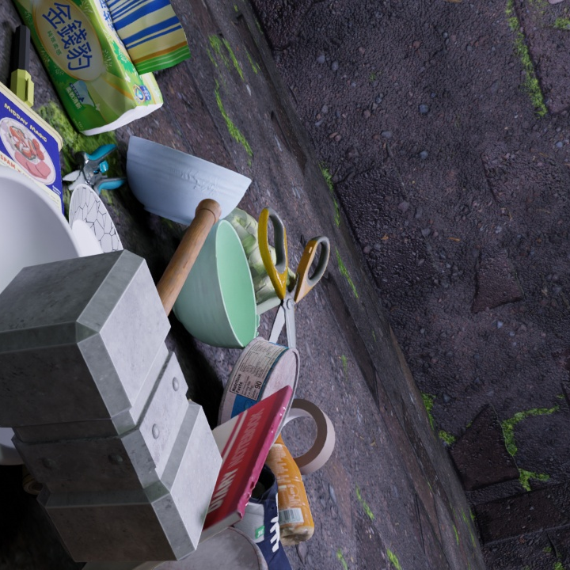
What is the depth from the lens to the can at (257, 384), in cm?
82.9
